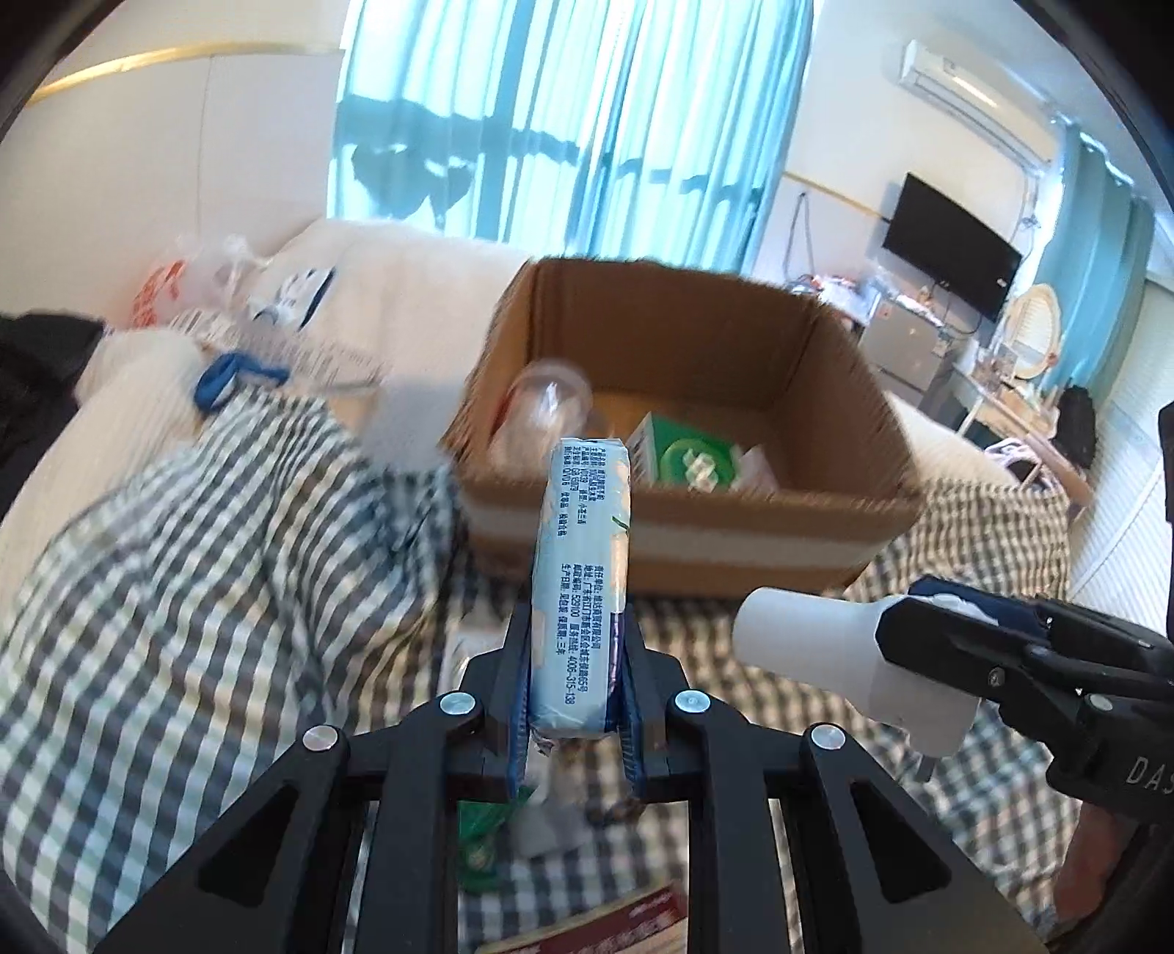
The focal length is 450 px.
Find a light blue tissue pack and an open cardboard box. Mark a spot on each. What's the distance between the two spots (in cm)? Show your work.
Light blue tissue pack: at (582, 579), depth ≈ 9.6 cm
Open cardboard box: at (682, 529), depth ≈ 22.2 cm
Difference across the image ≈ 5.3 cm
Depth difference = 22.2 − 9.6 = 12.6 cm
Total distance = √(difference across the image² + depth difference²) = √(5.3² + 12.6²) = 13.7 cm
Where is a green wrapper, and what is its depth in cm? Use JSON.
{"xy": [481, 829], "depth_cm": 17.5}
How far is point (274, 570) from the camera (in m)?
0.237
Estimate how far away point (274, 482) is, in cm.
29.9
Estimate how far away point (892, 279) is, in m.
1.459
